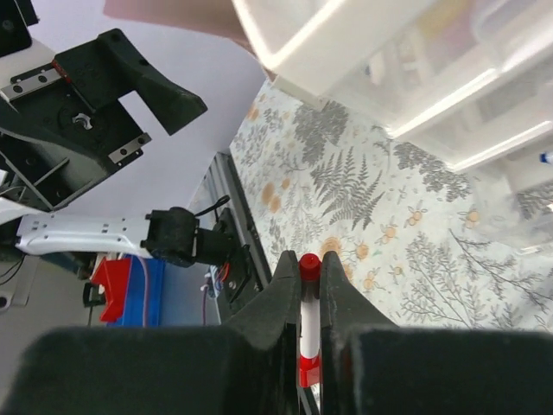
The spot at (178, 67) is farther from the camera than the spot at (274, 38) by 61 centimeters.
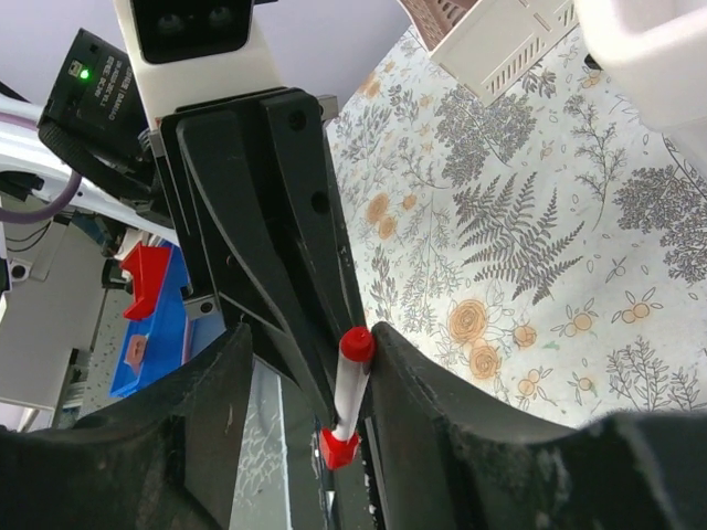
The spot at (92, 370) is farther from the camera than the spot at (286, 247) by 199 centimeters.
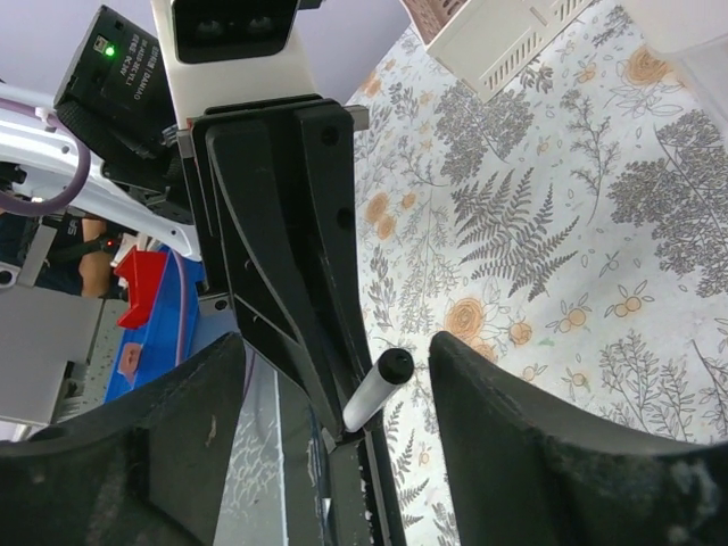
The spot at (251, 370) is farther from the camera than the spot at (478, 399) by 59 centimeters.
